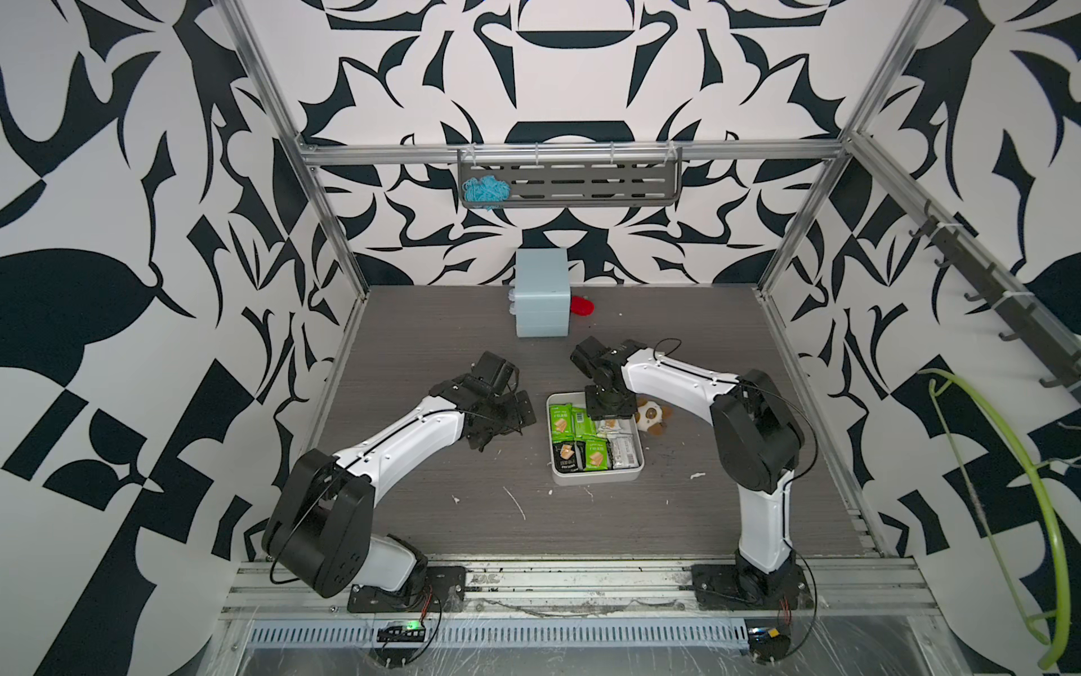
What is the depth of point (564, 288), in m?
0.999
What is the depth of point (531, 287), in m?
0.999
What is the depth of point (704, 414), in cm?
56.3
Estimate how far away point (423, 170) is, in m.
0.989
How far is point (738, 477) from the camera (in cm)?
54.7
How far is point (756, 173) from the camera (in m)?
1.005
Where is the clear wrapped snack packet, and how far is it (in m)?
(622, 447), 0.890 m
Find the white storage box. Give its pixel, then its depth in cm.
(554, 398), 95.1 cm
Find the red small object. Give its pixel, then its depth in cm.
(584, 307), 117.0 cm
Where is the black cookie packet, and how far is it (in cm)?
(570, 457), 87.6 cm
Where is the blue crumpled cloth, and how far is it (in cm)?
(487, 188), 92.1 cm
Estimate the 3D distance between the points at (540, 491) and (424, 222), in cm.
71.8
